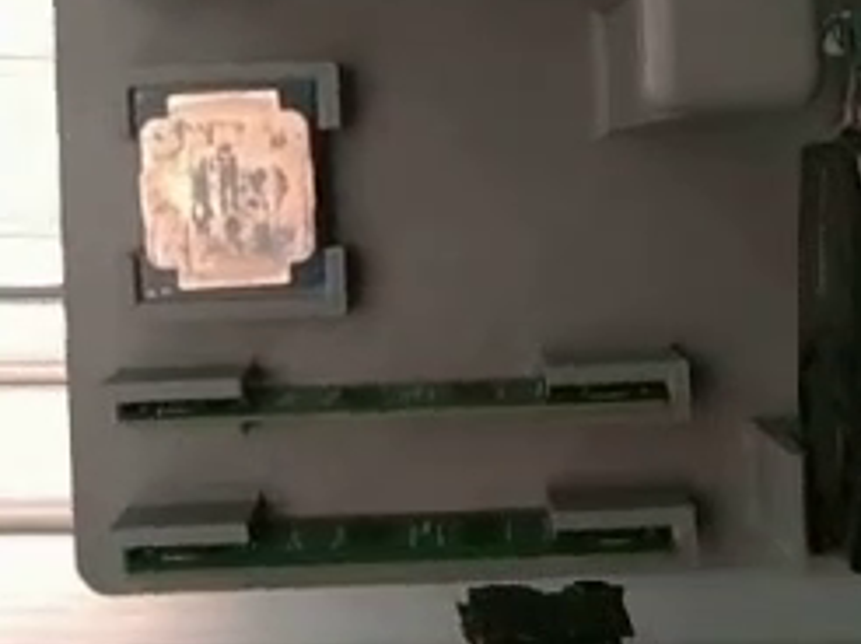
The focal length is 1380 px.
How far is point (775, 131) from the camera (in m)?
0.36
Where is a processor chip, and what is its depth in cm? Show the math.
Location: (225, 162)
Edge pixels: (222, 93), (233, 289)
Span in the image = sqrt((233 - 222)**2 + (289 - 93)**2) = 196 px
Real span ~ 4.9 cm
Depth = focal length * real span / span in the image = 1380 * 4.9 / 196 = 34.5 cm
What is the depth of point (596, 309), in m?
0.36
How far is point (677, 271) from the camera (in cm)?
36.1
